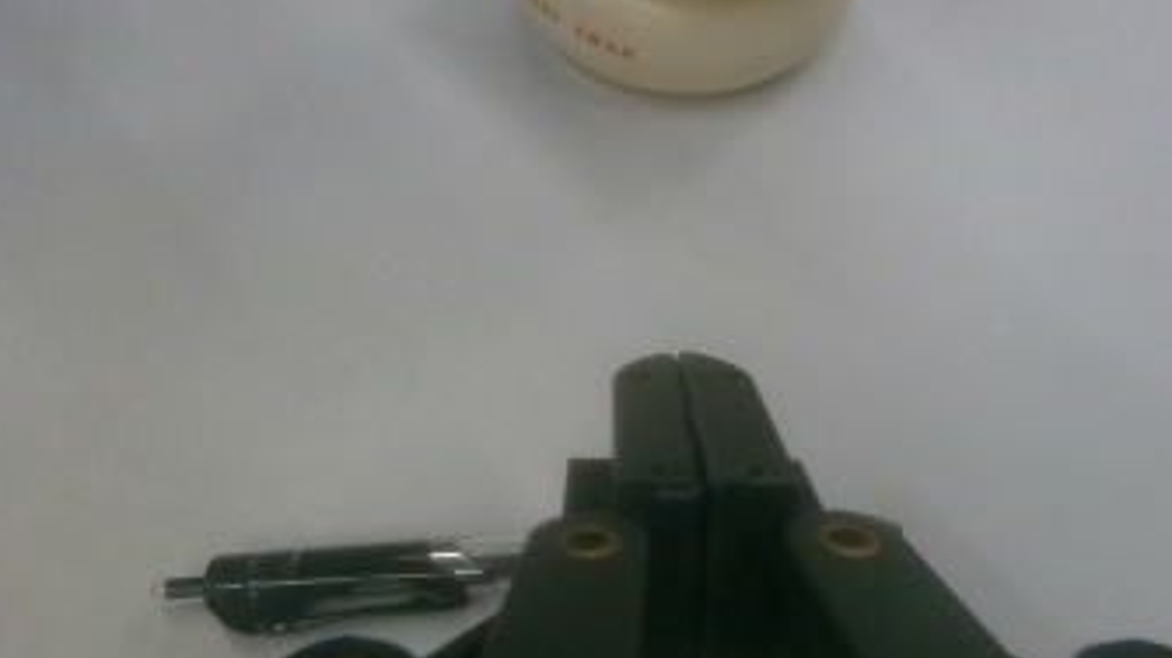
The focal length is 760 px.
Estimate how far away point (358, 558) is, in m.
0.148
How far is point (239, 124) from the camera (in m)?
0.211
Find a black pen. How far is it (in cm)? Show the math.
Location: (271, 593)
Edges: (337, 546), (342, 616)
Apparent size = sqrt((342 - 337)**2 + (616 - 546)**2) = 70 px
Physical size ~ 1.3 cm
Distance = focal length * physical size / apparent size = 760 * 1.3 / 70 = 14.1 cm
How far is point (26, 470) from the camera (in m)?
0.164
